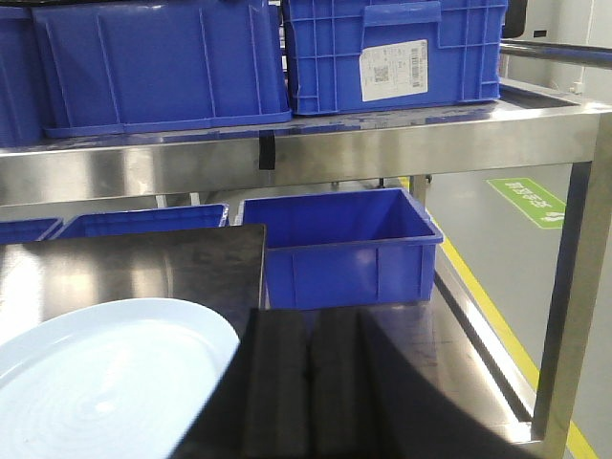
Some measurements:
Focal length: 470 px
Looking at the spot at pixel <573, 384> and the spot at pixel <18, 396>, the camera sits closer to the spot at pixel <18, 396>.
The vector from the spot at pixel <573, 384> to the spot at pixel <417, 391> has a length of 73.8 cm.
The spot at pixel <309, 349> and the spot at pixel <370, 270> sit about 100.3 cm from each other.
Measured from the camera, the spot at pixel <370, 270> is 108.6 cm away.
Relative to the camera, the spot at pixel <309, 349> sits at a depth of 9.9 cm.
